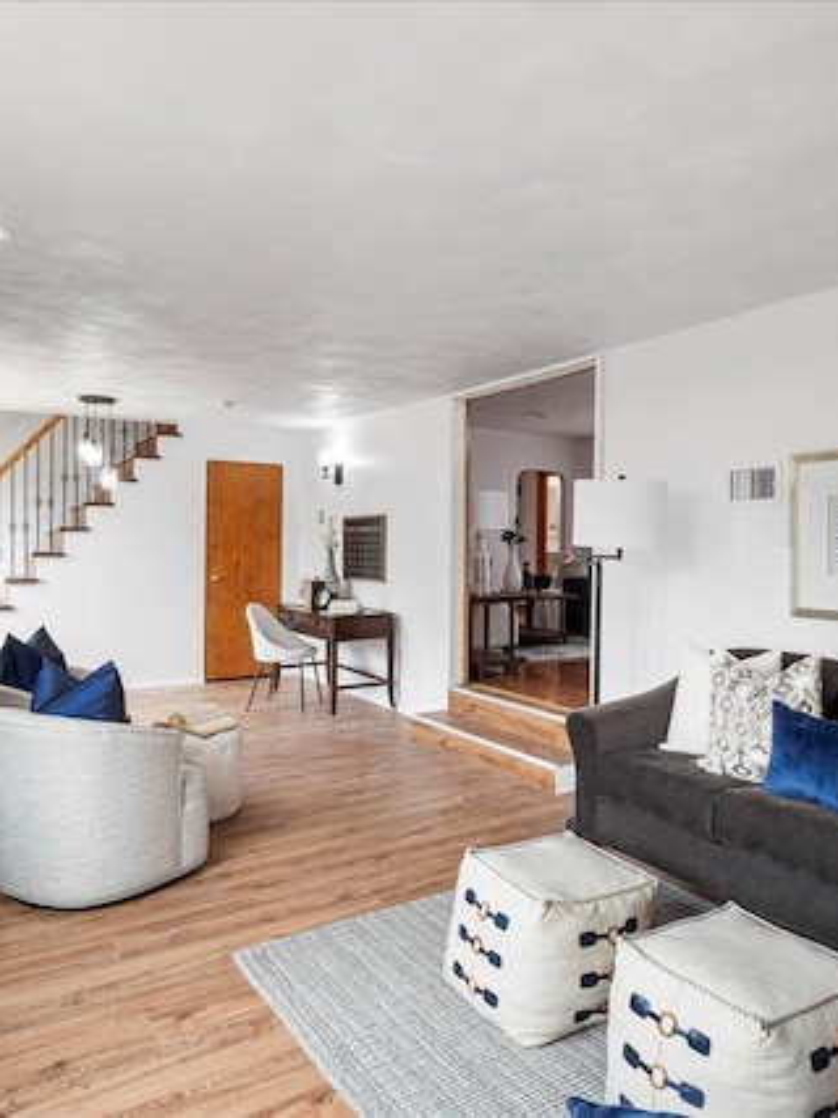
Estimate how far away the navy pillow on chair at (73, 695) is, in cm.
331.2
